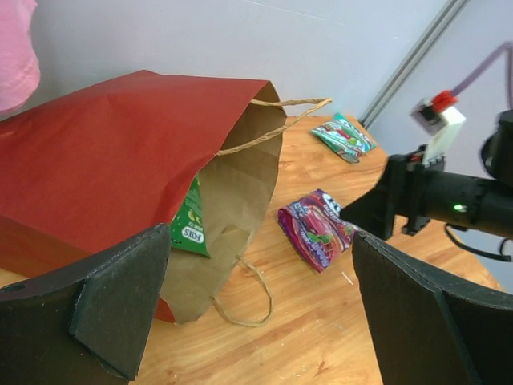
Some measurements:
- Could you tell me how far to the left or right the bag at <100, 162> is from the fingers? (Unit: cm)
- It comes to 14.3 cm left.
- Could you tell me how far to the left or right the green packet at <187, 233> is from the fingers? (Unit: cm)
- It comes to 10.4 cm left.
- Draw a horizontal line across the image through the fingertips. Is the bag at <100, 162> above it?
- Yes.
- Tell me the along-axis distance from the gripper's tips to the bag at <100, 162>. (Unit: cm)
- Approx. 11.3 cm.
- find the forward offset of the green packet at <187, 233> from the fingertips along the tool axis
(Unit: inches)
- Still 6.1 in.
